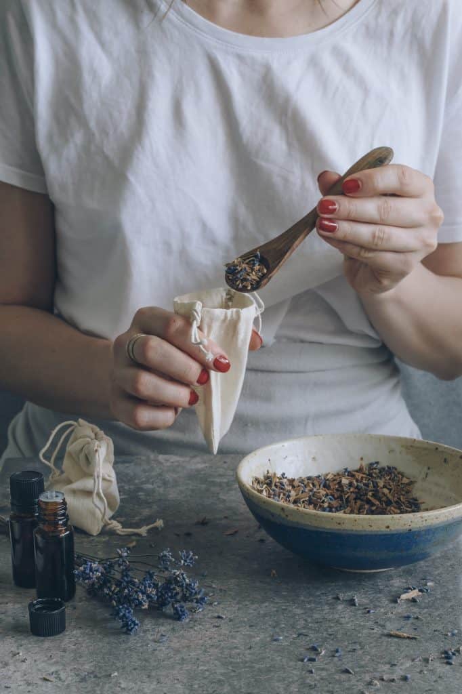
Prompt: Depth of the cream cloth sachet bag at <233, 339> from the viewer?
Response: 32 inches, roughly.

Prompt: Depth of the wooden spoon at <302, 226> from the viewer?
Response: 33 inches, roughly.

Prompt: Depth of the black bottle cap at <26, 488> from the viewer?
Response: 30 inches, roughly.

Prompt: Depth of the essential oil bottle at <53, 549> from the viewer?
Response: 29 inches, roughly.

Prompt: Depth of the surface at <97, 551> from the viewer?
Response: 32 inches, roughly.

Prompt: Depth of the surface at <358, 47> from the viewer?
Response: 39 inches, roughly.

